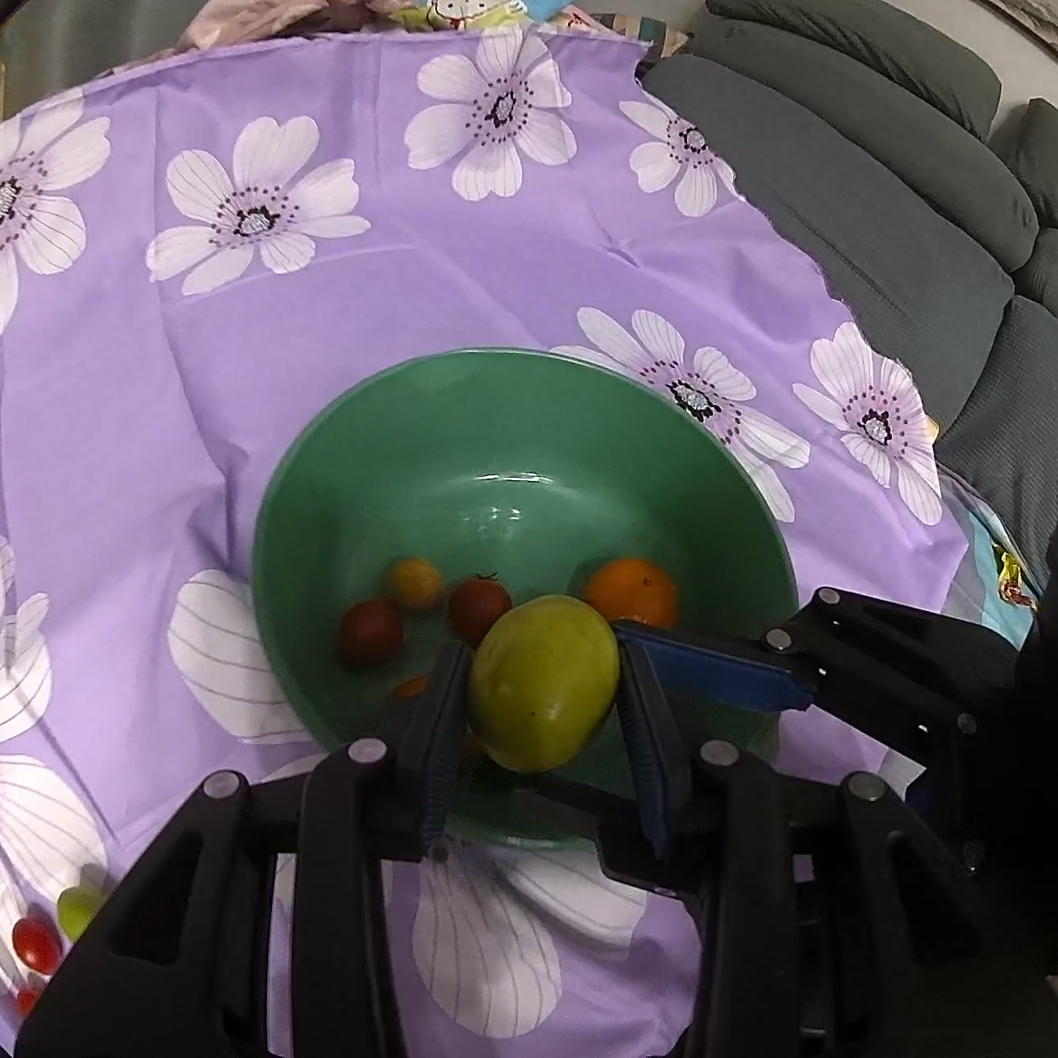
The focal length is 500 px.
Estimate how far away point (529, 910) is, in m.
0.138
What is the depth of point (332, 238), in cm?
37.9
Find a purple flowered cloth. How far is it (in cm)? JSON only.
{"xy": [383, 185], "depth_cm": 44.7}
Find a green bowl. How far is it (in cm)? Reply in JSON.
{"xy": [528, 468], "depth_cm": 26.2}
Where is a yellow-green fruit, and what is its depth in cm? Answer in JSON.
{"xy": [546, 670], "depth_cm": 9.7}
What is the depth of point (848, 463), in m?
0.425
